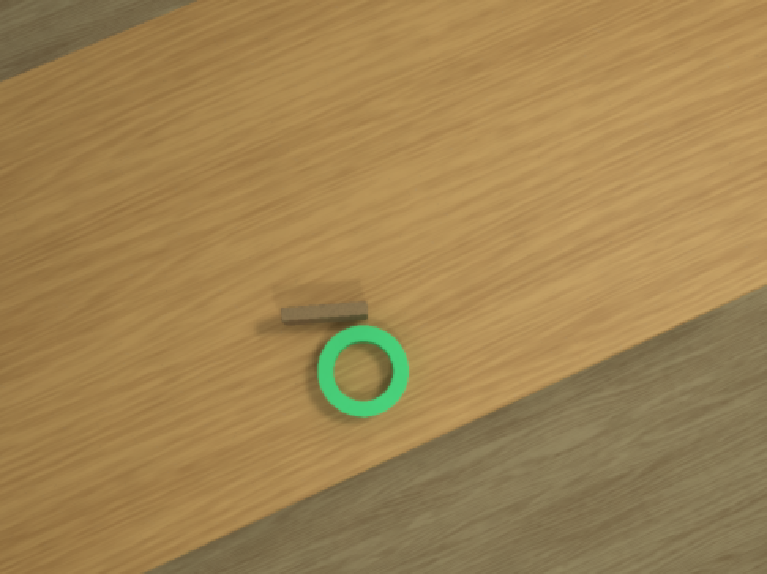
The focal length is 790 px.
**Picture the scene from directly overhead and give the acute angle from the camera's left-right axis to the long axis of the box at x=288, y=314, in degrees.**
5°

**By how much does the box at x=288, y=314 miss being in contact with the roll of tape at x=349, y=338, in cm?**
1.0 cm

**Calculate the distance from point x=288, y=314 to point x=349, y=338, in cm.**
8.4 cm

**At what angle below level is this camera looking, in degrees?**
80°

